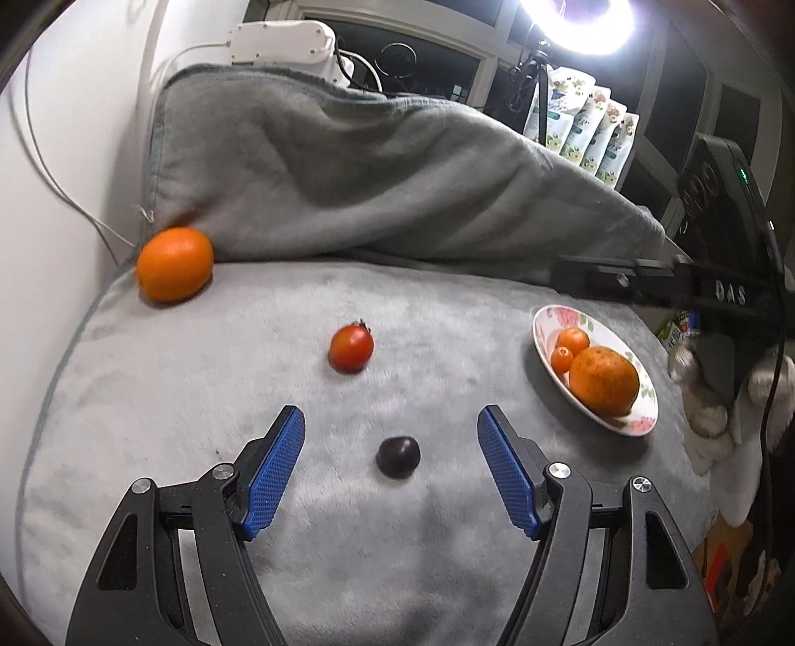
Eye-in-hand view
<question>If the camera image is displayed rotated a half-turn, which side, right or left, would the dark round fruit at pixel [398, 457] be on relative to the large orange at pixel [175, 263]?</question>
<answer>left</answer>
<question>Suppose the robot picks up the dark round fruit at pixel [398, 457], then the large orange at pixel [175, 263]. Which way does its hand move between the picks, right or left?</question>
<answer>left</answer>
